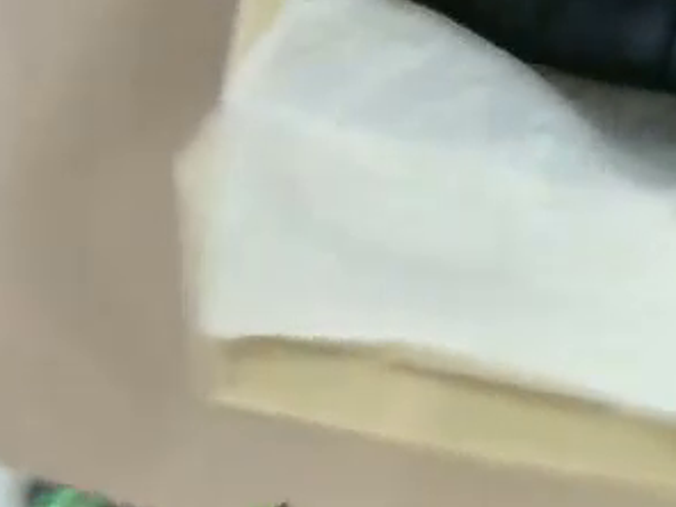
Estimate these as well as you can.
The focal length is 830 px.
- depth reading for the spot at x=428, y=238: 359 mm
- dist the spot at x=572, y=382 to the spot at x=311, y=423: 170 mm
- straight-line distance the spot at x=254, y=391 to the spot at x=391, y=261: 146 mm
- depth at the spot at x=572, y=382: 454 mm
